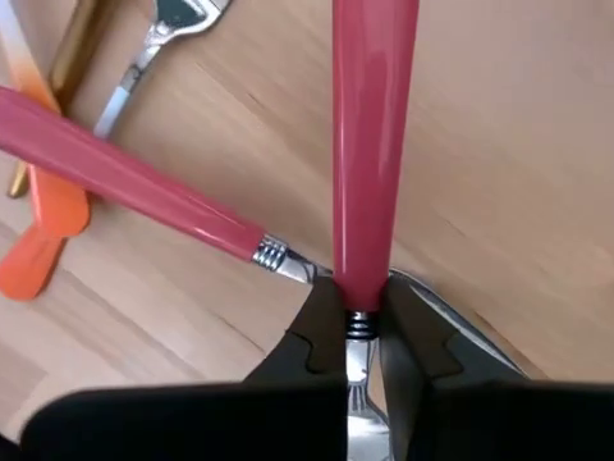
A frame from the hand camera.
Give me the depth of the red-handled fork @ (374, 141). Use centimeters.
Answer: About 8.4 centimeters.
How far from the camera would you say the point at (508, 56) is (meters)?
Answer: About 0.122 meters.
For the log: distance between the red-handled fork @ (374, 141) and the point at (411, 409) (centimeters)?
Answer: About 5.1 centimeters.
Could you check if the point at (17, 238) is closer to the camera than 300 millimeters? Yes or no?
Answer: Yes.
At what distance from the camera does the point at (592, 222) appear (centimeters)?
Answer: About 13.2 centimeters.
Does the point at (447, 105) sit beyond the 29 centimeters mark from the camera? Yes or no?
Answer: No.
